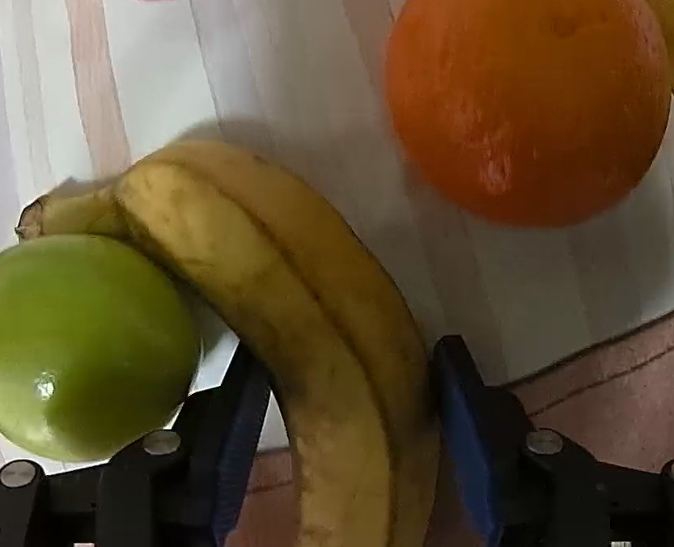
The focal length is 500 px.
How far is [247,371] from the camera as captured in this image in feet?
0.321

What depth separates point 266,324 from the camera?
0.091 metres

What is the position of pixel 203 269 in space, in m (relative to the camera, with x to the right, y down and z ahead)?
(-0.025, 0.000, 0.090)

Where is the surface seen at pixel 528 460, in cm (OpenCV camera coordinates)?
(3.0, 3.1, 7.2)

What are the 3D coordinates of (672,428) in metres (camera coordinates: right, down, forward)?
(0.090, 0.045, 0.108)

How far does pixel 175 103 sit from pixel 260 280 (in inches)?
2.00

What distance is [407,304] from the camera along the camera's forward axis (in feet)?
0.354

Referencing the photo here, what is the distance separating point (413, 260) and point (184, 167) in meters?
0.052

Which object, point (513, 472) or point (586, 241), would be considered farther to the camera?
point (586, 241)

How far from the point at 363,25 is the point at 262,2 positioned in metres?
0.025

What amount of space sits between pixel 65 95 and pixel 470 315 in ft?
0.375

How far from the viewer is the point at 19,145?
4.32 inches

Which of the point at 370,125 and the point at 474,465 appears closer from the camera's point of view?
the point at 474,465

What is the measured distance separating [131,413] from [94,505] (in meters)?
0.022

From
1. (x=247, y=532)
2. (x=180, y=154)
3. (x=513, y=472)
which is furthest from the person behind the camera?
(x=247, y=532)

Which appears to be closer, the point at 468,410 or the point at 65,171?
the point at 468,410

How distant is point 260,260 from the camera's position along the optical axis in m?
0.089

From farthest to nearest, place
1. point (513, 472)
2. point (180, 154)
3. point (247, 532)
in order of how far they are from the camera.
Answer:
point (247, 532), point (180, 154), point (513, 472)

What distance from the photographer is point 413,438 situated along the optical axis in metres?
0.101

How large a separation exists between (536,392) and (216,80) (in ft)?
0.347

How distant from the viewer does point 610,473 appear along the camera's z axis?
0.070 meters

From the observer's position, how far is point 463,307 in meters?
0.108

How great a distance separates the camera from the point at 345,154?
0.349ft
